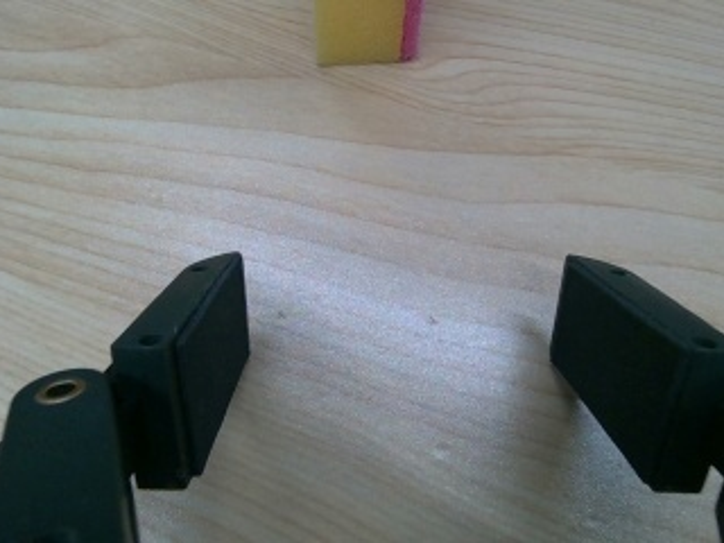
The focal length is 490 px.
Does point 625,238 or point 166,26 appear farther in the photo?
point 166,26

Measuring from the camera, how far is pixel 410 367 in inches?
4.17

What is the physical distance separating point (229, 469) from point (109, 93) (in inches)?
4.47

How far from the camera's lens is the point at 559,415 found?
10.1 cm

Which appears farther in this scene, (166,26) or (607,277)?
(166,26)

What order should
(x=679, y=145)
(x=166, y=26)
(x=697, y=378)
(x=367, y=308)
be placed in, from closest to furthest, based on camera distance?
(x=697, y=378), (x=367, y=308), (x=679, y=145), (x=166, y=26)

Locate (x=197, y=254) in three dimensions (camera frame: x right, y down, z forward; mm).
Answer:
(-40, -4, 119)

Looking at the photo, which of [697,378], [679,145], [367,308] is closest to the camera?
[697,378]

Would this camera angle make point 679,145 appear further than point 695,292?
Yes

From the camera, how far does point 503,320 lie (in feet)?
0.365

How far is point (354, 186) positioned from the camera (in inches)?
5.04

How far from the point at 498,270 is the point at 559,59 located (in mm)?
79

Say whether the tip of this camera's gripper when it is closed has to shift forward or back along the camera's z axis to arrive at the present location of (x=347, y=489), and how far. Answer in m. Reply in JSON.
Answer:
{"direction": "back", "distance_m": 0.018}

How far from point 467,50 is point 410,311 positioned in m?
0.091

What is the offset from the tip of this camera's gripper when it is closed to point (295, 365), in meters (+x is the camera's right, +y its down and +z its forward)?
(-0.023, 0.014, -0.006)

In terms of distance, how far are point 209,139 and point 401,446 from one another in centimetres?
9.5

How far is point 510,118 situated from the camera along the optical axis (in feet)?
0.459

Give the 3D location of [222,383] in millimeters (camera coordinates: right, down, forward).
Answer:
(-23, 18, 80)

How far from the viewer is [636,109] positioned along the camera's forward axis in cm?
14.2

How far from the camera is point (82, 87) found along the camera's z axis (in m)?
0.145

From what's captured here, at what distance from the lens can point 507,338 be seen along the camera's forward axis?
0.109 metres

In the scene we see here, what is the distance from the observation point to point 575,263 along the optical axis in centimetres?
8.8

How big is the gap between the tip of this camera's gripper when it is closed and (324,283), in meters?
0.018

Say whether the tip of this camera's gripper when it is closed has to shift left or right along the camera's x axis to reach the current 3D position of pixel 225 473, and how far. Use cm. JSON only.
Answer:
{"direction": "left", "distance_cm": 3.5}

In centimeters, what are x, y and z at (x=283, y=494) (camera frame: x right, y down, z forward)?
(-1.5, 4.3, 9.4)

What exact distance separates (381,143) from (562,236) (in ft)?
0.175

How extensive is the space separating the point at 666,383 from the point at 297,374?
0.068 meters
